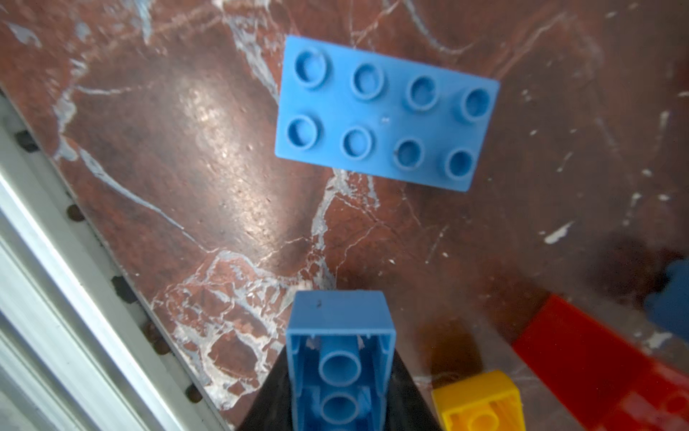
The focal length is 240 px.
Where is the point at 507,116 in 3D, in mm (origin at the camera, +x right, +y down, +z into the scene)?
(65, -36, 92)

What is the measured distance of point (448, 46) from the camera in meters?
0.086

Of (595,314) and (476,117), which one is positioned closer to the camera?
(476,117)

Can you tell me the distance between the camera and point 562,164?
0.319ft

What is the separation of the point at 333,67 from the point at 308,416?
0.348ft

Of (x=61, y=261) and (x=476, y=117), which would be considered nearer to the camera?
(x=476, y=117)

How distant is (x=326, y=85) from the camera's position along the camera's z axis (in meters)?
0.071

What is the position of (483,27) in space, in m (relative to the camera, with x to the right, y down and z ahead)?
(0.052, -0.062, 0.085)

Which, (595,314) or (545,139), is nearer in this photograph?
(545,139)

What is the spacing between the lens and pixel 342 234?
4.04 inches

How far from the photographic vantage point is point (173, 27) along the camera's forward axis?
82mm

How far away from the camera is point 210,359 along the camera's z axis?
0.116m

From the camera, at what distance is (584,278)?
111 mm

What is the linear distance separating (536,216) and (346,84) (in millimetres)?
95

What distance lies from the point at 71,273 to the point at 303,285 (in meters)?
0.100

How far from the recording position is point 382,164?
0.077 metres

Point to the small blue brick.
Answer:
(341,336)

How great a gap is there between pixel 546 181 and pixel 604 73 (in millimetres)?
39
